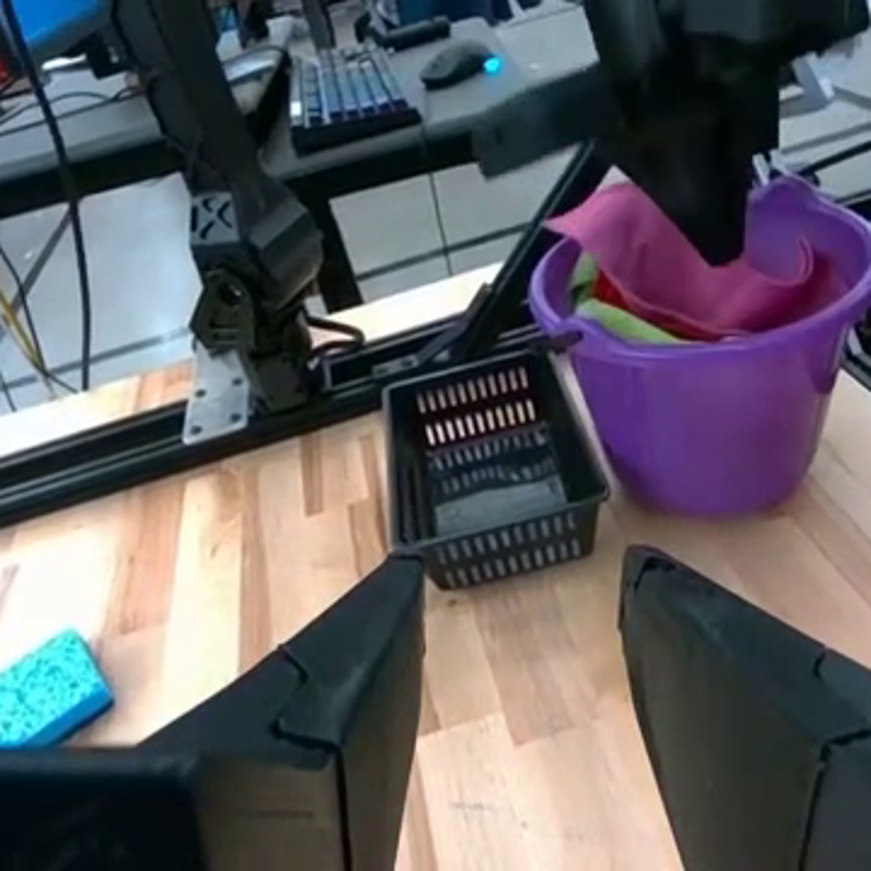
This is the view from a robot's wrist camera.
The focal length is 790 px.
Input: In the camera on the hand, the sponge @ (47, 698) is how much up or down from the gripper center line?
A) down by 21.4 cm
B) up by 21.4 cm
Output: A
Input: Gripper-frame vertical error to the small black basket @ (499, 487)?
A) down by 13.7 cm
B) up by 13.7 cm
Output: A
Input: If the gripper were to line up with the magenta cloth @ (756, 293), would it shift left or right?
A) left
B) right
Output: B
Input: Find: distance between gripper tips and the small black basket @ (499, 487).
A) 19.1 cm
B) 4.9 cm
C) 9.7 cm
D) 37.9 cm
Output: D
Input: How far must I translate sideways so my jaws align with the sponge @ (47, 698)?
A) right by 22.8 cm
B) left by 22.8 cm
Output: B
